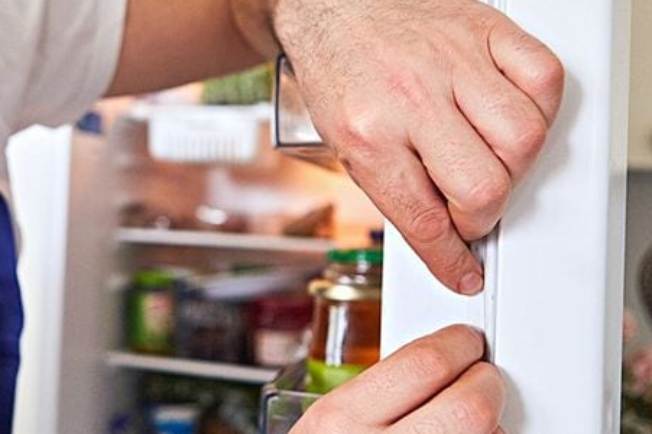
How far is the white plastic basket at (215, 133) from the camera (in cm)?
195.0
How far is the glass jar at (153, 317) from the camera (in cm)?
207.0
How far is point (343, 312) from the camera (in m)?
0.56
